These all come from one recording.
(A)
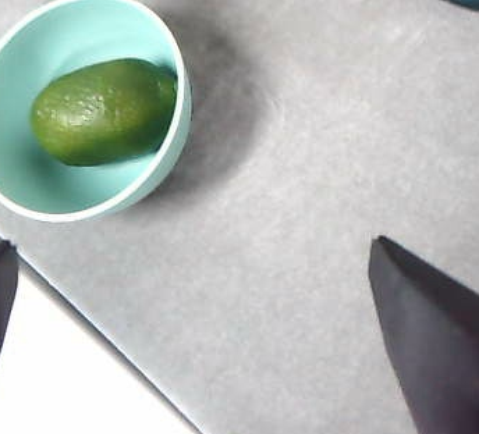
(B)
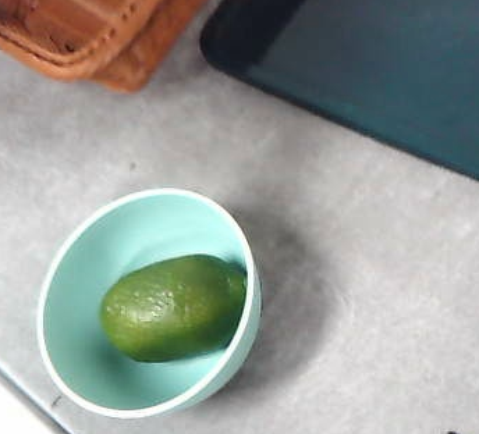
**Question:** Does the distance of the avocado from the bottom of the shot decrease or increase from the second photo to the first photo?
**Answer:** increase

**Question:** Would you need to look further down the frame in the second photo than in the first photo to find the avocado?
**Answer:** yes

